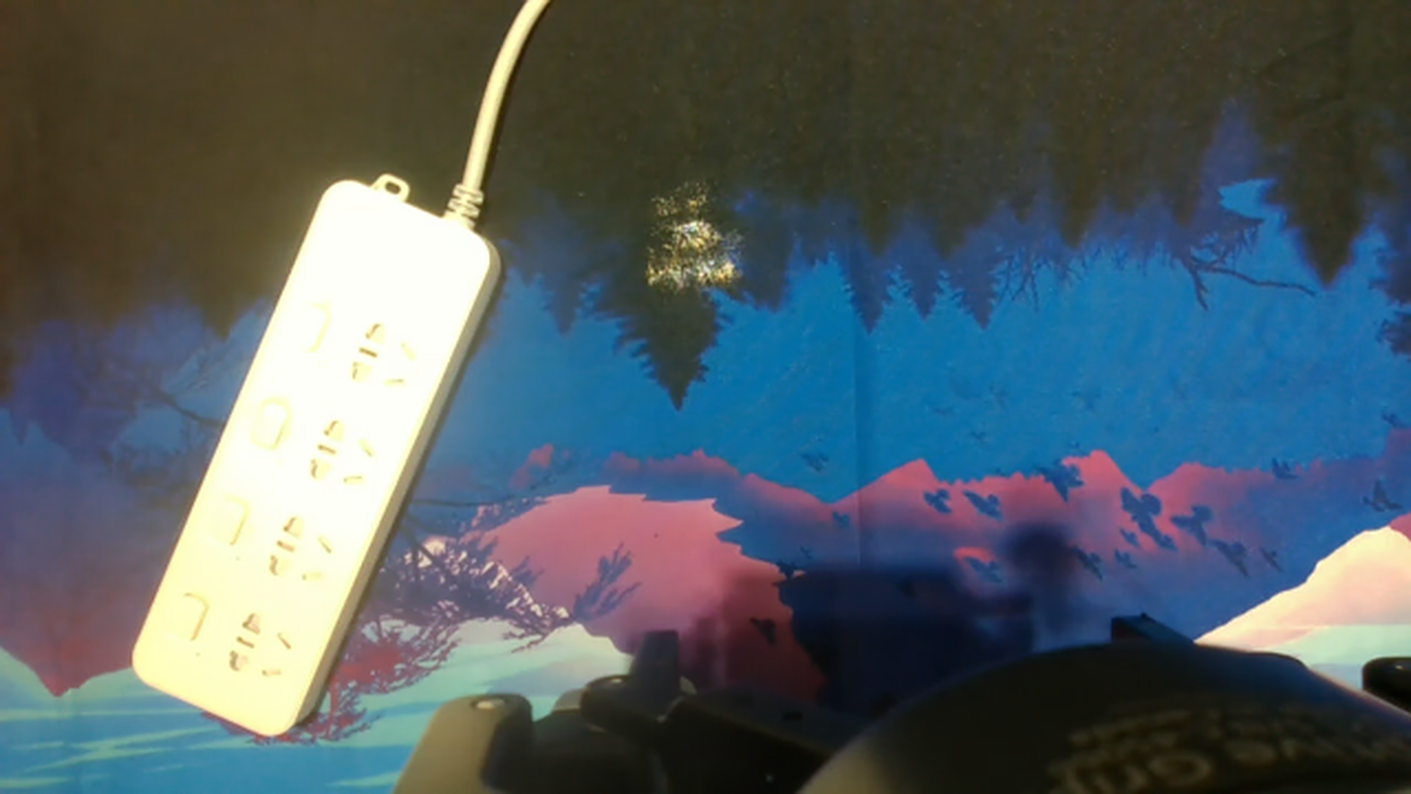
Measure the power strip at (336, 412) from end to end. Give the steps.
True size ≈ 21.6 cm
Endpoints: (211, 711), (421, 213)
Size in pixels = √((421 − 211)² + (711 − 213)²) = 540 px
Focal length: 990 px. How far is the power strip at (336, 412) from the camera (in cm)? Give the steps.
Distance = focal length × true size / size in pixels = 990 × 21.6 / 540 = 39.6 cm
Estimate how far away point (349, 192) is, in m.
0.397
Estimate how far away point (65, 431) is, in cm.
42.8
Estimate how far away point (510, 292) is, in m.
0.426
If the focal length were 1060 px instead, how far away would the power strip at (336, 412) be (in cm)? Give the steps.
Distance = focal length × true size / size in pixels = 1060 × 21.6 / 540 = 42.4 cm
